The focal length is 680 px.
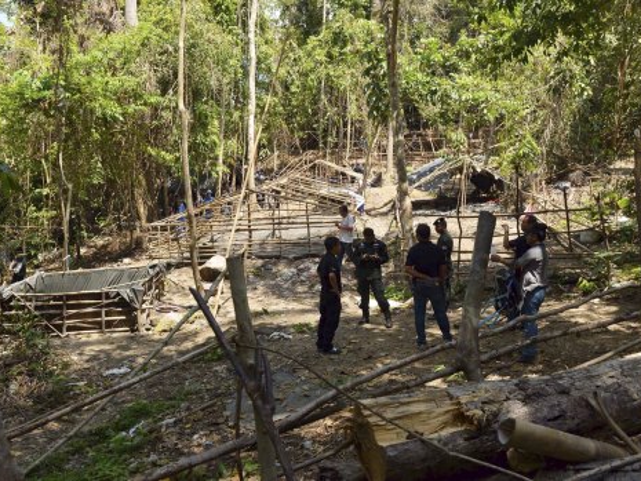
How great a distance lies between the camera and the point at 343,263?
14267mm

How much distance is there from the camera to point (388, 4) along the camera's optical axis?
12.3m

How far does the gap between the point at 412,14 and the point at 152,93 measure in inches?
623

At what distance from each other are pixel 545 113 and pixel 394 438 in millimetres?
13652

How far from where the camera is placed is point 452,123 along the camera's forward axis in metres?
17.7

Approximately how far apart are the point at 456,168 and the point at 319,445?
14495 mm

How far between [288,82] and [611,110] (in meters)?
16.2

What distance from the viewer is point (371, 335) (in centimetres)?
890

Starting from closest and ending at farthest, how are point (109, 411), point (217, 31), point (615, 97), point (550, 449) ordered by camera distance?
point (550, 449) → point (109, 411) → point (615, 97) → point (217, 31)

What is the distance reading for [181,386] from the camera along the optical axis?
7.63m

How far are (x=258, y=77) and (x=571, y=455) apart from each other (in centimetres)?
2079

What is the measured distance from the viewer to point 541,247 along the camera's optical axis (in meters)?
6.30

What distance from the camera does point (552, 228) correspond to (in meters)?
12.6

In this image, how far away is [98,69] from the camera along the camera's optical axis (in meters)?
15.2

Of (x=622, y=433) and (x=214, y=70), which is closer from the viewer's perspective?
(x=622, y=433)

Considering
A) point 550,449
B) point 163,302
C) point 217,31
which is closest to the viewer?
point 550,449

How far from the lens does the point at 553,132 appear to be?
1617 centimetres

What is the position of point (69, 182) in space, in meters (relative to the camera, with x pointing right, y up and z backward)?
(-5.86, 1.35, -16.07)

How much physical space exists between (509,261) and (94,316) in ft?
23.2

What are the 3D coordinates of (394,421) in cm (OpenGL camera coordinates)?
(35, -84, -318)

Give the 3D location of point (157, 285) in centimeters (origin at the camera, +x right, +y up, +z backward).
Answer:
(-311, -87, -1312)

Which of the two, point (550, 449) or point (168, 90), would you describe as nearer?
point (550, 449)

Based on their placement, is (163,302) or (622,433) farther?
(163,302)
